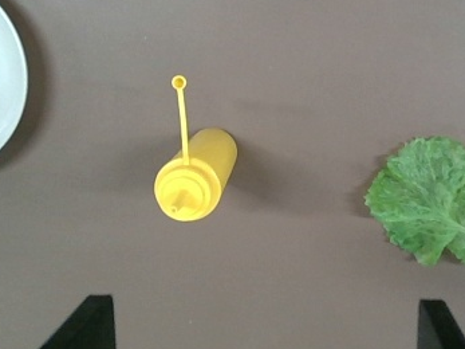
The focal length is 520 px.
Input: From the camera's perspective, if the gripper moves sideways to knock the lettuce aside, is the gripper side closest to the lettuce its left or right?
Output: right
Input: Gripper shoves the lettuce sideways, camera view: which way does it go, left or right?
Output: right
Input: In the camera's view, which way, right or left, should the yellow squeeze bottle at [192, 180] be pushed to move it away from the gripper?
Output: left
